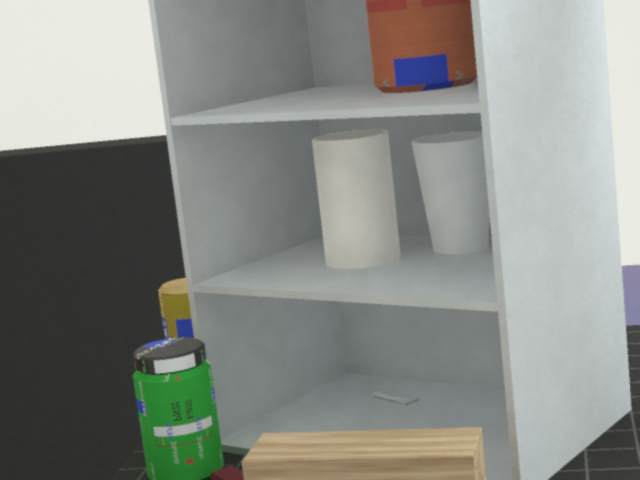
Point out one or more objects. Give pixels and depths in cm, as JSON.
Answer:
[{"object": "jar", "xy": [177, 410], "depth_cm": 102.6}]

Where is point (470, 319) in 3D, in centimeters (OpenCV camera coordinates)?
(14.2, 7.5, 118.3)

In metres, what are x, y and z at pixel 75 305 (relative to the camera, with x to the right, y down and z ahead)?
(-0.557, 0.149, 2.854)

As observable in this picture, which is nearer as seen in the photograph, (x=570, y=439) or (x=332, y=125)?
(x=570, y=439)

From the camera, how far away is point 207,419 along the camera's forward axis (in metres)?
1.041

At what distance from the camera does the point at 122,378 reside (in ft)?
9.421

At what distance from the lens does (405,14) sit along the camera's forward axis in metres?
1.028

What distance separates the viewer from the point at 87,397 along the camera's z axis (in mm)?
2897

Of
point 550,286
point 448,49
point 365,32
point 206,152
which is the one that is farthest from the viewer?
point 365,32

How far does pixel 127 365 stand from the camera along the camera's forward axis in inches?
112.69

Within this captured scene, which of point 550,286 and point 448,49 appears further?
point 448,49

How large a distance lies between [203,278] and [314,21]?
285 millimetres

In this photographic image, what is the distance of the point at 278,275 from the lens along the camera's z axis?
1.092m

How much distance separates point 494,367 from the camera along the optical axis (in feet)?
3.868

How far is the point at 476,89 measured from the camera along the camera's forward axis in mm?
1003

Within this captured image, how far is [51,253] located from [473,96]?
6.660ft

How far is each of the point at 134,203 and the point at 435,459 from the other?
198.3cm

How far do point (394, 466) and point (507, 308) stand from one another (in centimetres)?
14.2
